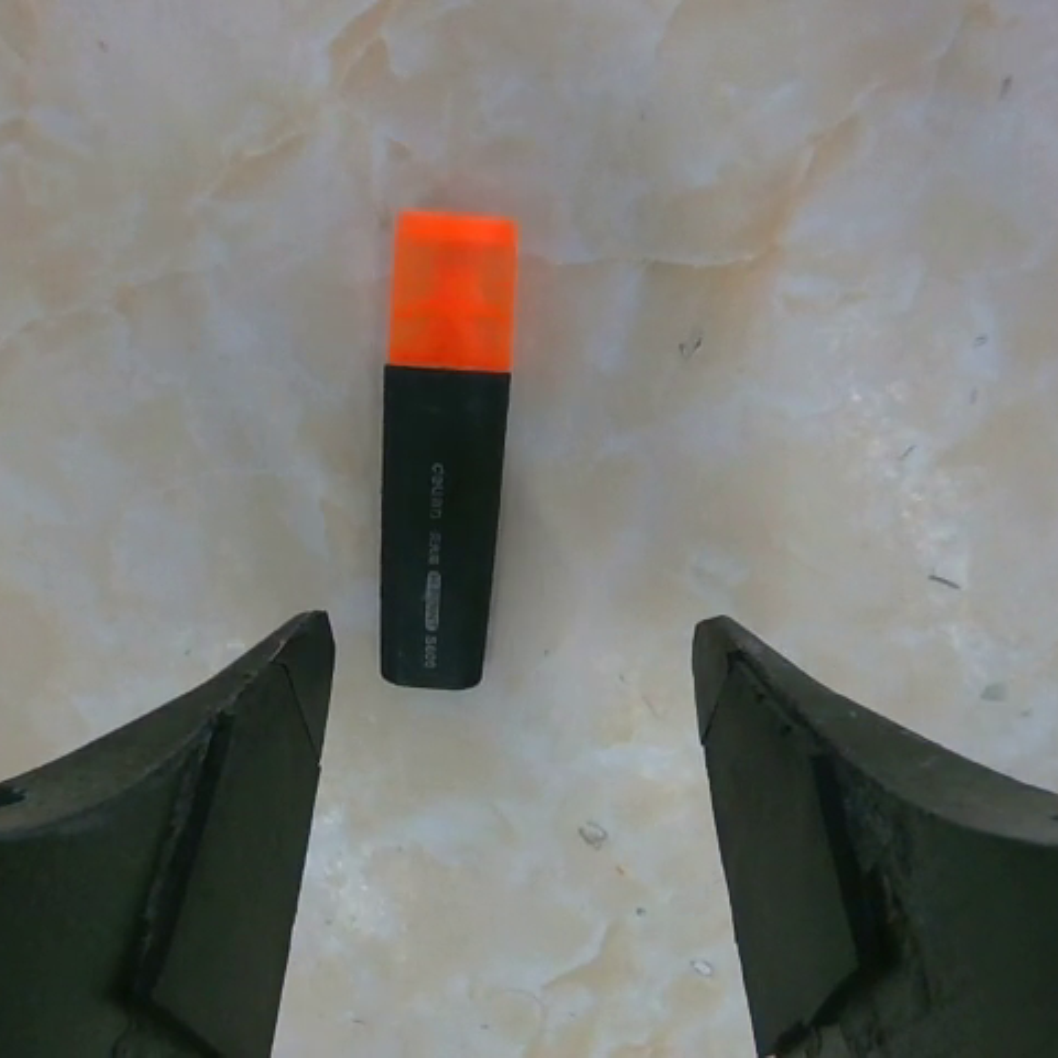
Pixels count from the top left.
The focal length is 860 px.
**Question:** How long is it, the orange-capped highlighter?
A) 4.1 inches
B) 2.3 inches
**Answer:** A

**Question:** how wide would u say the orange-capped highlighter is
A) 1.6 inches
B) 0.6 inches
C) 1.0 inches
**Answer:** C

